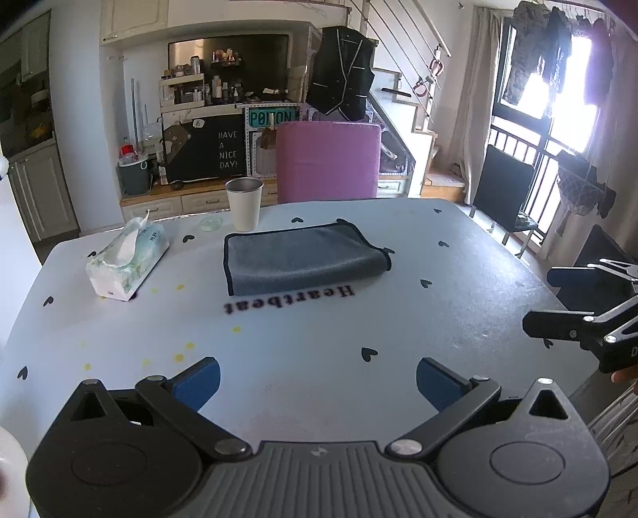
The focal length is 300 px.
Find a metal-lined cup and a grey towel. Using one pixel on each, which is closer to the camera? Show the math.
Metal-lined cup: pixel (244, 191), depth ≈ 62.8 cm
Grey towel: pixel (291, 259), depth ≈ 56.0 cm
Depths: 56.0 < 62.8
Closer: grey towel
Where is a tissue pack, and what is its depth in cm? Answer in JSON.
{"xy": [118, 270], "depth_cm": 42.5}
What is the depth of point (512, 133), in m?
2.149
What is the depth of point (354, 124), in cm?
181.8
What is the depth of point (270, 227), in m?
0.665
